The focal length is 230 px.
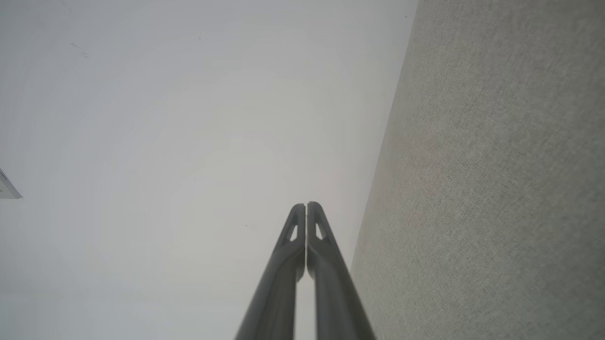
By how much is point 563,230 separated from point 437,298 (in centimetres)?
13.9

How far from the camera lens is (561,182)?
4.60 inches

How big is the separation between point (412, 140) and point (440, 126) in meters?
0.06

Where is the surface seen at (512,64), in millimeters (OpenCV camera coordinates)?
(139, -71, 147)

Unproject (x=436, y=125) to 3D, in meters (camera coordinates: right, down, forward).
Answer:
(0.136, -0.046, 0.232)

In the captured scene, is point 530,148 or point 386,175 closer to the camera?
point 530,148

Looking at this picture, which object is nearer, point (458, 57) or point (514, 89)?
point (514, 89)

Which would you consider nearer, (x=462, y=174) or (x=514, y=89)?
(x=514, y=89)

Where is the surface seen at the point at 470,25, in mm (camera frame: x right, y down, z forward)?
(141, -123, 189)

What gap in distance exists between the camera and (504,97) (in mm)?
153

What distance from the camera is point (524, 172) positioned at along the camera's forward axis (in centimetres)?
13.8

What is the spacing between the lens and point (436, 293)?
0.726 feet

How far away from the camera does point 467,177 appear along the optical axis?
186 mm

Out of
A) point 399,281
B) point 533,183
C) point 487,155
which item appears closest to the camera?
point 533,183

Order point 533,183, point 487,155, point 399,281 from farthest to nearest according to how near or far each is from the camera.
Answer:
point 399,281
point 487,155
point 533,183

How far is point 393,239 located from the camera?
1.074 feet

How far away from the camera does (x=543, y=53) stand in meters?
0.13

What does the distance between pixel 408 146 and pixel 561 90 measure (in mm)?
180

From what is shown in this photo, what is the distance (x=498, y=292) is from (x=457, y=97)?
156mm

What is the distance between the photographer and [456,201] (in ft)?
0.65

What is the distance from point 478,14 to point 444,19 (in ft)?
0.19

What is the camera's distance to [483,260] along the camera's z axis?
0.547 ft

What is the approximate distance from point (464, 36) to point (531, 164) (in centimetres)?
12.9
